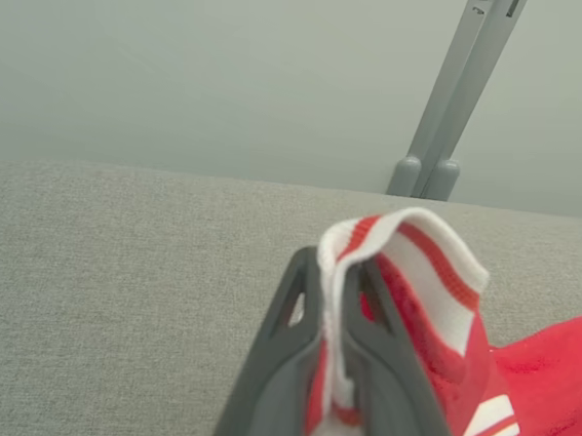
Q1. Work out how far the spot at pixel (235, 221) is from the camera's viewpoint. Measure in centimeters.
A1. about 39.8 centimeters

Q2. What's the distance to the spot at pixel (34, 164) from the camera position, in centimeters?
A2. about 41.9 centimeters

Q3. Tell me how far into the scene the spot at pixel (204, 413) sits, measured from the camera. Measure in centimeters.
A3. about 26.9 centimeters

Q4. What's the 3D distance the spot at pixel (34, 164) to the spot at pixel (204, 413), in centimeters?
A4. about 26.8 centimeters

